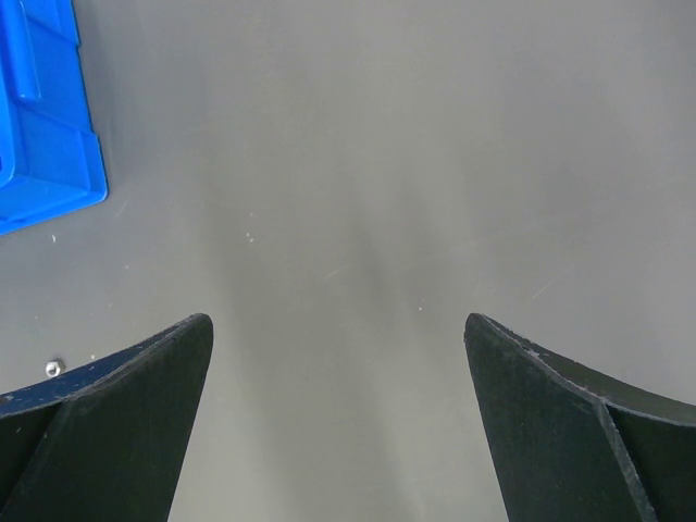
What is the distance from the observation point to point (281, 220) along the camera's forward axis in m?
0.310

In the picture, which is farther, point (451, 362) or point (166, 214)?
point (166, 214)

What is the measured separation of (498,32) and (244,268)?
239mm

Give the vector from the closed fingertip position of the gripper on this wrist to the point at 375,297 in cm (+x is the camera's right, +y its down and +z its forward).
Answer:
(2.3, 0.2, 14.4)

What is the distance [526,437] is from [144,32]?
0.396 m

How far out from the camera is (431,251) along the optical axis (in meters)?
0.285

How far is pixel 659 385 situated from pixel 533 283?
0.093 meters

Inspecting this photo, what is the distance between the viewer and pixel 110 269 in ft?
1.126

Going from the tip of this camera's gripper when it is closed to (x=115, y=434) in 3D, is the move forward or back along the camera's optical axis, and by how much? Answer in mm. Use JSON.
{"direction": "back", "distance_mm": 61}

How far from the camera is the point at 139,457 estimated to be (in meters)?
0.098

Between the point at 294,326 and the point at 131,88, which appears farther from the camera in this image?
the point at 131,88

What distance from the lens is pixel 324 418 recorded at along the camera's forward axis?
0.298 m

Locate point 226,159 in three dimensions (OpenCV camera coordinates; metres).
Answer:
(-0.092, -0.080, 0.322)

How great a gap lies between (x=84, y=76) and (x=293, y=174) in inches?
8.29

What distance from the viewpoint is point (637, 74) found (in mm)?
260

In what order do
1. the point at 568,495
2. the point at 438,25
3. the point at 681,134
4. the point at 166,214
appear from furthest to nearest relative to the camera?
the point at 166,214 > the point at 438,25 > the point at 681,134 > the point at 568,495

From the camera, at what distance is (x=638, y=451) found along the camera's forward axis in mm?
60

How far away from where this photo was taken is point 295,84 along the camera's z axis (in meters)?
0.312

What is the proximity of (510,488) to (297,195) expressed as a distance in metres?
0.240

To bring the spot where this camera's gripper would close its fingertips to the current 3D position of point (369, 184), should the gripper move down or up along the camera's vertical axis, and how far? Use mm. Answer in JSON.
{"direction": "up", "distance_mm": 76}

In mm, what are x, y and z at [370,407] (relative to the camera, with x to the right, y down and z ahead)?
(15, 97, 291)

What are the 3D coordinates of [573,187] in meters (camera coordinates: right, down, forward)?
(0.142, -0.049, 0.266)

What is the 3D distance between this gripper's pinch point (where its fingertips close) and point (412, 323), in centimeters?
14.6

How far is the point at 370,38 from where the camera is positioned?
0.983 ft

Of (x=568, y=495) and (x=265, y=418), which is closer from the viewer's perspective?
(x=568, y=495)

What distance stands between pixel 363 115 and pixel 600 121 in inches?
5.98

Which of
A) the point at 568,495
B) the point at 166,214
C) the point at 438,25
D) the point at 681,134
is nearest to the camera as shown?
the point at 568,495
